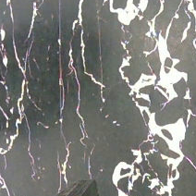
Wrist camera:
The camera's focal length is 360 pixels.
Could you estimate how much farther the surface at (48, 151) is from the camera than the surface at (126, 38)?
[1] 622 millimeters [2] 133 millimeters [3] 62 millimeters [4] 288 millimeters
3

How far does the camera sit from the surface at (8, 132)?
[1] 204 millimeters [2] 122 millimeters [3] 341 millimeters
3

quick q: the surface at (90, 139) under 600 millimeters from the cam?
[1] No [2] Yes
2

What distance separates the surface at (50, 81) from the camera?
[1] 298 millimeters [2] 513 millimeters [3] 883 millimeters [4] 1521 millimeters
1

